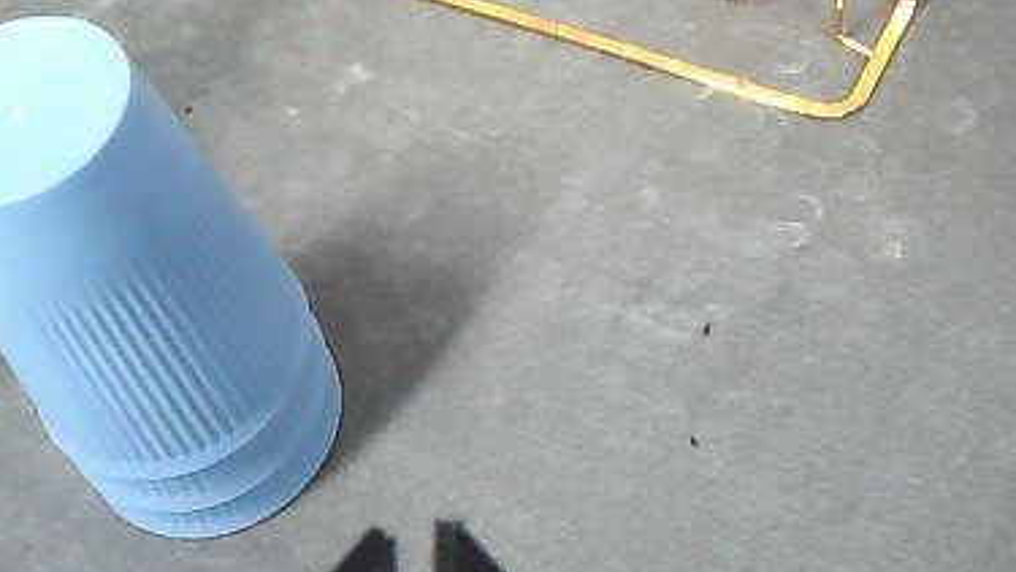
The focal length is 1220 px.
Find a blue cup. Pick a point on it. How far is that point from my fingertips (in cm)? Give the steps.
Where the fingertips would meet: pixel (418, 568), depth ≈ 12.3 cm
Blue cup: pixel (155, 332), depth ≈ 29.8 cm
Ahead = object depth - fingertip depth = 29.8 - 12.3 = 17.5 cm
Right of the fingertips ≈ -6.3 cm
Down from the fingertips ≈ -1.6 cm
Distance = sqrt(ahead^2 + right^2 + down^2) = sqrt(17.5^2 + (-6.3)^2 + (-1.6)^2) = 18.7 cm
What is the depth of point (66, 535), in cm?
37.7
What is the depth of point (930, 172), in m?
0.399
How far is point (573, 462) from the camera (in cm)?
36.3
